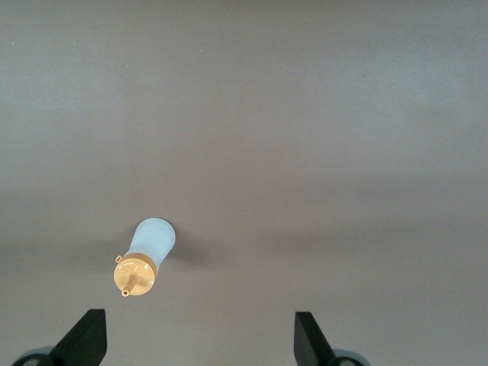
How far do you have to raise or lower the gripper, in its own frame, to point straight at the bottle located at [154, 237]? Move 3.5 cm down.
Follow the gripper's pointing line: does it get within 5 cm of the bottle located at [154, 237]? No.
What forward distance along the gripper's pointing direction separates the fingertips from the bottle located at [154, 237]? 33.4 cm along the approach axis.
